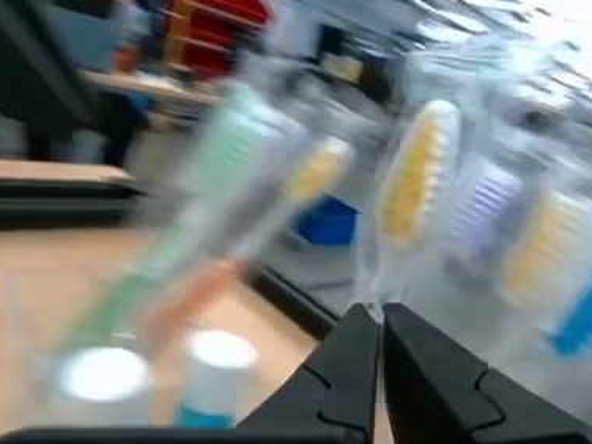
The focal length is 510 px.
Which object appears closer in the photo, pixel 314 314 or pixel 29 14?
pixel 29 14

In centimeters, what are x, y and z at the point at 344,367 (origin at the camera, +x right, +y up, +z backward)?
(0.7, -2.1, -7.3)

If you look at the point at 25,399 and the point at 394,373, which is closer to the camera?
the point at 394,373

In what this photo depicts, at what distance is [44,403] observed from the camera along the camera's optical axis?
0.842 feet

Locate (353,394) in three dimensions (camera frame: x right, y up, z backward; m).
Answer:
(0.008, -0.022, -0.065)

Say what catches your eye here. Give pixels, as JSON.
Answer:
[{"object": "wrapped toothbrush", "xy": [411, 186]}]

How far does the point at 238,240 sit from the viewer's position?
0.216m

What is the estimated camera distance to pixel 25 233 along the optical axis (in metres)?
0.423

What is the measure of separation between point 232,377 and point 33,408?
14.1 cm

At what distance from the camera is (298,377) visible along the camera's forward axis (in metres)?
0.070

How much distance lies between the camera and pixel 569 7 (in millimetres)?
3988

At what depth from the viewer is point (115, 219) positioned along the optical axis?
484mm

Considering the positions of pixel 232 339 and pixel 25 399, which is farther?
pixel 25 399

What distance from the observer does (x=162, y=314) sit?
21.8 cm

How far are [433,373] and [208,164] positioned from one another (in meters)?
0.161

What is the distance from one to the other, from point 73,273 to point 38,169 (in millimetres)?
217

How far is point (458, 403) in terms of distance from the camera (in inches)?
2.44

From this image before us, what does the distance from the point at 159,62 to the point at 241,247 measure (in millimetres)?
2307
